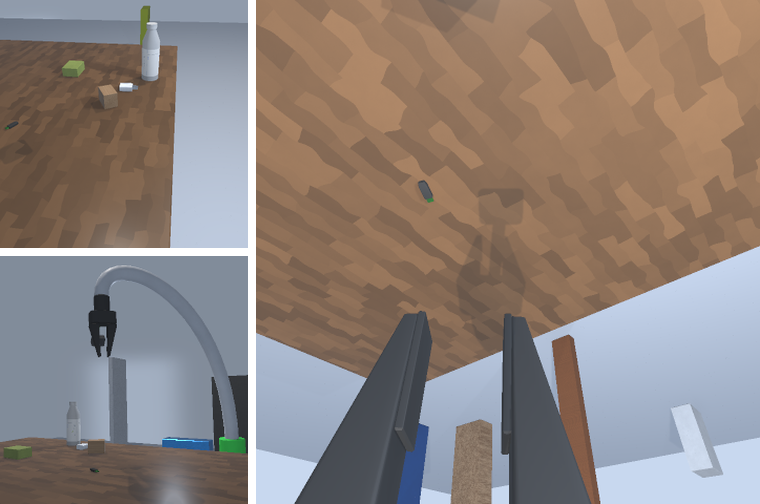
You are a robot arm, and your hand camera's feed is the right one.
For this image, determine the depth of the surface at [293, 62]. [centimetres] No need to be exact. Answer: It's roughly 34 centimetres from the lens.
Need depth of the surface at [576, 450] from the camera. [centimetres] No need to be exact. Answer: Roughly 177 centimetres from the viewpoint.
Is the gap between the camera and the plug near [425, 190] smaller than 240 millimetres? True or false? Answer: False.
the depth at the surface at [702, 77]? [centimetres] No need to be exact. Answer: Close to 36 centimetres.
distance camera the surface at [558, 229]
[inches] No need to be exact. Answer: Depth: 20 inches.
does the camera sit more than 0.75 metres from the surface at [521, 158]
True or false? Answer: False.
